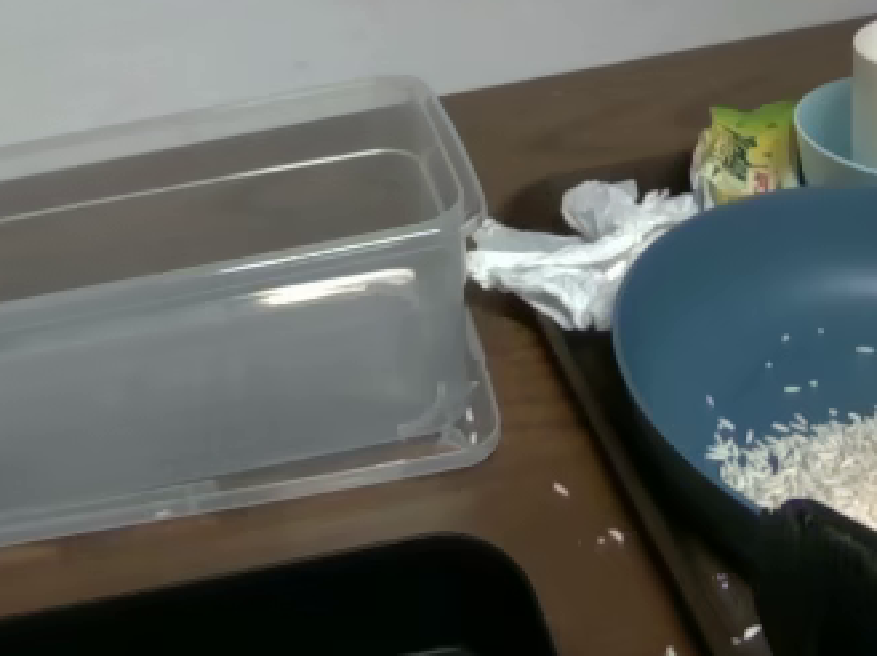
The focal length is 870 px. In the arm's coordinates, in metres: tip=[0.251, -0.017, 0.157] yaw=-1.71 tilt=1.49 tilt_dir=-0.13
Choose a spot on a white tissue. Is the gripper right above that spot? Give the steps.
White tissue: pixel (561, 270)
Where the gripper would land: below the image
Gap right in the image ≈ 0.078 m
Gap up in the image ≈ 0.238 m
Image right, in the arm's axes = (cos(yaw), sin(yaw)) = (cos(-1.71), sin(-1.71)) = (-0.139, -0.990)
Image up, in the arm's axes = (-sin(yaw), cos(yaw)) = (0.990, -0.139)
Move = gap right × image right + gap up × image up = 0.078 × (-0.139, -0.990) + 0.238 × (0.990, -0.139) = (0.225, -0.110) m
Target = tip + move = (0.251, -0.017) + (0.225, -0.110) = (0.476, -0.127) m
Length of the move = √(0.225² + (-0.110)²) = 0.250 m
Lined up (within 0.02 m)? 0.250 ≥ 0.02, so no
